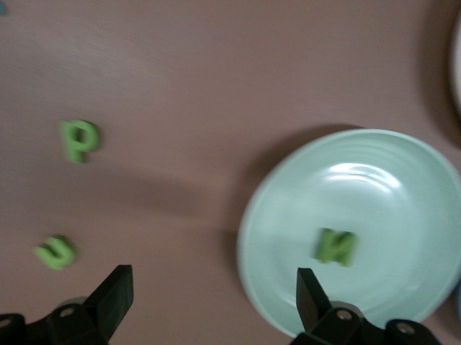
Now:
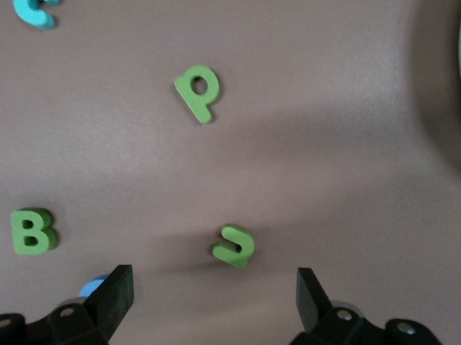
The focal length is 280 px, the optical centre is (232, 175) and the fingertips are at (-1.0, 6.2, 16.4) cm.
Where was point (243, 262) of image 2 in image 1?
[61, 267]
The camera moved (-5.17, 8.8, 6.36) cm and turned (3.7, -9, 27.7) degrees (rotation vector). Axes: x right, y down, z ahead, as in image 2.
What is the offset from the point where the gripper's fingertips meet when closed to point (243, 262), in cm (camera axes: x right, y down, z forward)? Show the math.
In image 1: (61, 267)
Lens distortion: small
Without the rotation = (61, 267) rotated by (-3.7, 9, -27.7) degrees = (173, 337)
Parallax in y = 337 − 262 = 75 px
Pixels from centre = 337 − 175 = 162 px
Depth = (focal length × move down − pixels from centre × move ahead) / parallax = (280 × 8.8 − 162 × 6.36) / 75 = (2464 − 1030.32) / 75 = 1433.68 / 75 = 19.1 cm
Right of the camera = (x − centre x) × depth / focal length = (243 − 232) × 19.1 / 280 = 0.8 cm
Down from the camera = (y − centre y) × depth / focal length = (262 − 175) × 19.1 / 280 = 5.9 cm
Offset = (right, down, depth) − fingertips = (0.8, 5.9, 19.1) − (-1.0, 6.2, 16.4) = (1.8, -0.3, 2.7) cm
Between the fingers? no
